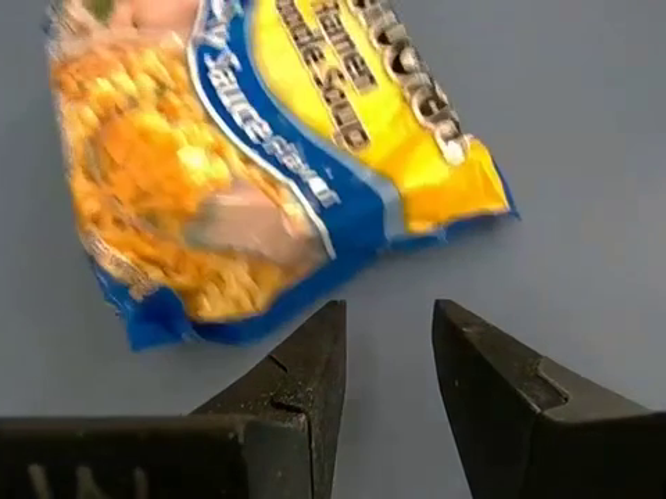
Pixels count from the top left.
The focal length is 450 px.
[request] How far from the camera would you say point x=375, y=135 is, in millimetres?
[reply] About 110 mm from the camera.
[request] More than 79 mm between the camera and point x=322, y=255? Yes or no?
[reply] yes
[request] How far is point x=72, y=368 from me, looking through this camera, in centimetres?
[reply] It's 13.3 cm away.
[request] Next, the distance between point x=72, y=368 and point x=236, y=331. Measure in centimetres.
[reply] Around 5.6 cm, point to point.
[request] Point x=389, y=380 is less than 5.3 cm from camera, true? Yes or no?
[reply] no
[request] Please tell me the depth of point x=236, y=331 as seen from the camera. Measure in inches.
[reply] Looks like 4.5 in.
